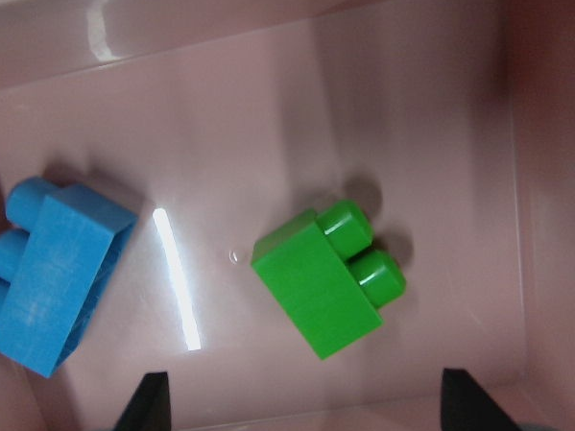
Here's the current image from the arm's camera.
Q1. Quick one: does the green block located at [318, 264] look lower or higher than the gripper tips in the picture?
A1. Higher.

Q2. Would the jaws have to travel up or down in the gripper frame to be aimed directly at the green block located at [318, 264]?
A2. Up.

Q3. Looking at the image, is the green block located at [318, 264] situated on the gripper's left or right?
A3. Right.

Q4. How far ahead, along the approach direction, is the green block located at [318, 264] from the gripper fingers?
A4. 6cm.

